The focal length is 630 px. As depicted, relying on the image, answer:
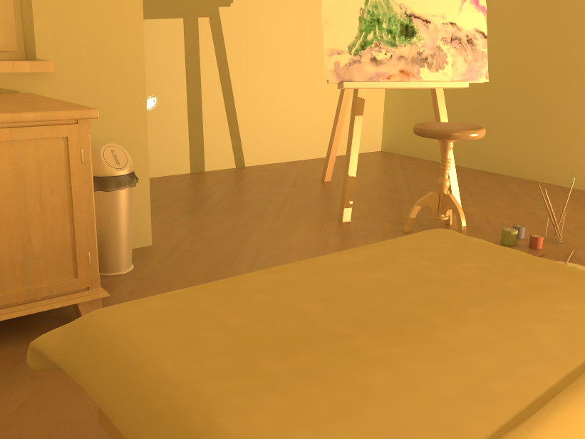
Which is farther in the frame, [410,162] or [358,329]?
[410,162]

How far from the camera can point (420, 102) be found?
17.7 ft

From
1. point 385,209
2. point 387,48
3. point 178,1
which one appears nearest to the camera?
point 387,48

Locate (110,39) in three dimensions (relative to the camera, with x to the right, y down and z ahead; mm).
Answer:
(-758, -747, 2622)

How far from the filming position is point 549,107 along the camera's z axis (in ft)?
14.8

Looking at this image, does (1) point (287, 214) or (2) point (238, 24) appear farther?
(2) point (238, 24)

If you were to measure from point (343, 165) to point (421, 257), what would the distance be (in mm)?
3539

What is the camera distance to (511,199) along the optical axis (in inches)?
160

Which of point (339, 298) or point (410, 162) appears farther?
point (410, 162)

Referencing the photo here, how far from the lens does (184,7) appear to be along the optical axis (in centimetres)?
430

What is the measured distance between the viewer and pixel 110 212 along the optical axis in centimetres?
249

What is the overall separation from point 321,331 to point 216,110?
3.69 m

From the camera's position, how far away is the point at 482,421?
880mm

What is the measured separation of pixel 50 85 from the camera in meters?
2.51

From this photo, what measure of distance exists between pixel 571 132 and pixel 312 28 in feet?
6.83

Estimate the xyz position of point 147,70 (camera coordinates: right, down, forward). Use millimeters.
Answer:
(-971, -1001, 4237)

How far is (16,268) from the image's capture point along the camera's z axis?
1911 mm

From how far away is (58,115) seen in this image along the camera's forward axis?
6.12ft

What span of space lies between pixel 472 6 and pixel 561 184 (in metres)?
1.58

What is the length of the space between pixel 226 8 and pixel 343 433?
4.11 metres

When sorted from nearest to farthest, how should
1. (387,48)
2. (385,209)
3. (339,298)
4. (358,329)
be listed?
1. (358,329)
2. (339,298)
3. (387,48)
4. (385,209)

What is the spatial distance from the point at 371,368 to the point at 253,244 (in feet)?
6.67

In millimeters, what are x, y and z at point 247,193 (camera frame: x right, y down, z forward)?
(-288, -166, 4041)
